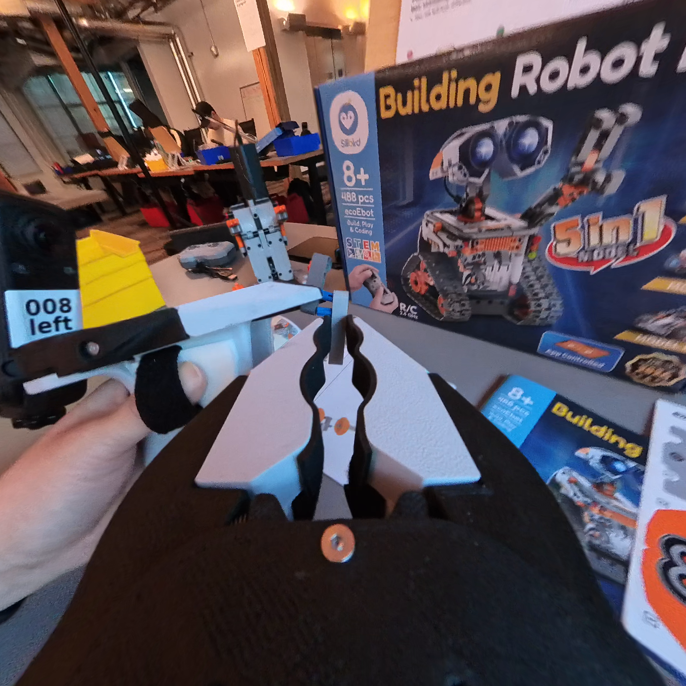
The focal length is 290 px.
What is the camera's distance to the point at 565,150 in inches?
7.00

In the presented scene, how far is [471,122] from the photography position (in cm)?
19.9

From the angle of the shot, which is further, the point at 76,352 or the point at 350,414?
the point at 350,414

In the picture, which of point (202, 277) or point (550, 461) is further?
point (202, 277)

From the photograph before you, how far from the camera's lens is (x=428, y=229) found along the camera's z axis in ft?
0.860

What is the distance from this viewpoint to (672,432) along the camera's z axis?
0.644 feet

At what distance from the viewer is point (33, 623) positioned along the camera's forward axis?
0.542 ft

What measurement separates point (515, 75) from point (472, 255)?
115mm

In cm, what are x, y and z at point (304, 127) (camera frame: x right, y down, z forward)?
(-30.9, -173.5, 231.6)

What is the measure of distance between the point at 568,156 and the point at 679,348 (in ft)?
0.500

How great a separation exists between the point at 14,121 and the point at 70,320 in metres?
7.830

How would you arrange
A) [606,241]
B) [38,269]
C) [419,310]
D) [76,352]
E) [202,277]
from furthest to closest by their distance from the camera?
1. [202,277]
2. [419,310]
3. [606,241]
4. [38,269]
5. [76,352]

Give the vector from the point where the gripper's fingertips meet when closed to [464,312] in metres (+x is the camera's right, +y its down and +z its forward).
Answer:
(0.123, -0.017, 0.135)

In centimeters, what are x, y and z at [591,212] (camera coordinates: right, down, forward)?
(16.1, -8.4, 18.7)

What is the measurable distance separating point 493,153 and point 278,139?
2.422m

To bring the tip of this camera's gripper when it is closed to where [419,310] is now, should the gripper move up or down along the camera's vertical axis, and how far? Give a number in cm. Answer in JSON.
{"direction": "up", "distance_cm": 2.3}

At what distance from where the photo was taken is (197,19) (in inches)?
194.01

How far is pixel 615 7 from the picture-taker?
0.459 feet

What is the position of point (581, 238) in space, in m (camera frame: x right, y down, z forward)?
(0.164, -0.071, 0.197)

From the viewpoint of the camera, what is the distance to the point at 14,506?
0.397 feet

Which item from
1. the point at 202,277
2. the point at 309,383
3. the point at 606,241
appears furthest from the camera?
the point at 202,277

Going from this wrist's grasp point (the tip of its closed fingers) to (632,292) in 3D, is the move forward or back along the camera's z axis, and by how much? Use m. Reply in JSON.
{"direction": "forward", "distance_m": 0.044}

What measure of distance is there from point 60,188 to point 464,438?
24.119 feet

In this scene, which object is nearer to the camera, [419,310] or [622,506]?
[622,506]

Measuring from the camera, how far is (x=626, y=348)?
0.219 metres

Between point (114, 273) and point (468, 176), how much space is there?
1.473 feet

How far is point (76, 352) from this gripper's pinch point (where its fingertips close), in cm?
11.5
